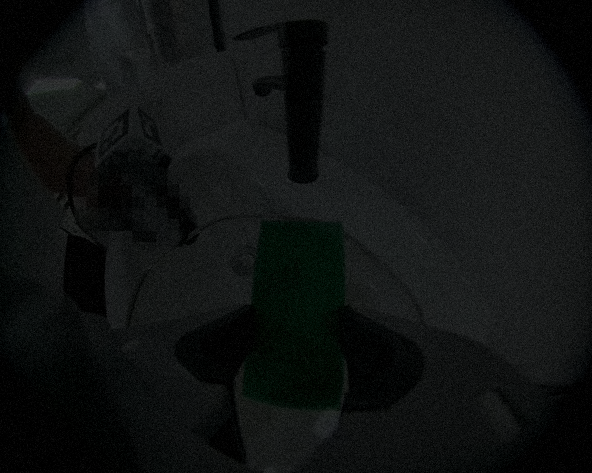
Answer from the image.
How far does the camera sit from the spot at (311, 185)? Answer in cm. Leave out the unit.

18.0

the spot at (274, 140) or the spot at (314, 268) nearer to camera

spot at (314, 268)

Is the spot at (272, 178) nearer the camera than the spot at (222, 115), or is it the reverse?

spot at (272, 178)

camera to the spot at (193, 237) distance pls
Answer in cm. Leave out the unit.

13.9

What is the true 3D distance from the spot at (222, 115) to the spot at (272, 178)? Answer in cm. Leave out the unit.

37.1

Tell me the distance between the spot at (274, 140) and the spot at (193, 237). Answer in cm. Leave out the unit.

23.6

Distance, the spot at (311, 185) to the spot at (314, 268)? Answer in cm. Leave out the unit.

12.4

